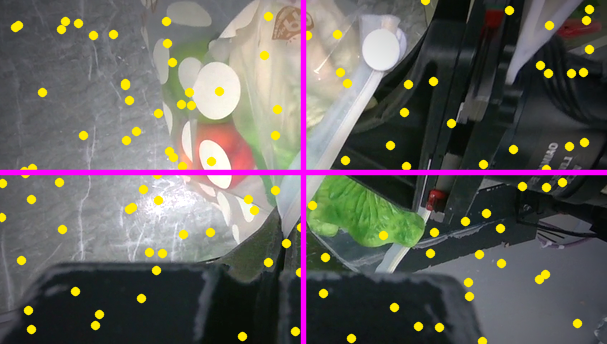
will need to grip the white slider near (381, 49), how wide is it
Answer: 0.6 inches
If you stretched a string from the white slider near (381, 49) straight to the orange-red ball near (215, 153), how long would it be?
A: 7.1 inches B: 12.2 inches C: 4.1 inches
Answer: C
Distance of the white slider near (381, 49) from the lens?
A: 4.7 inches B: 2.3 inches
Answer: A
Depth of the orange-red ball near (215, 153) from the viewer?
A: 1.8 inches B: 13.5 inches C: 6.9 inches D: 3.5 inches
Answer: C
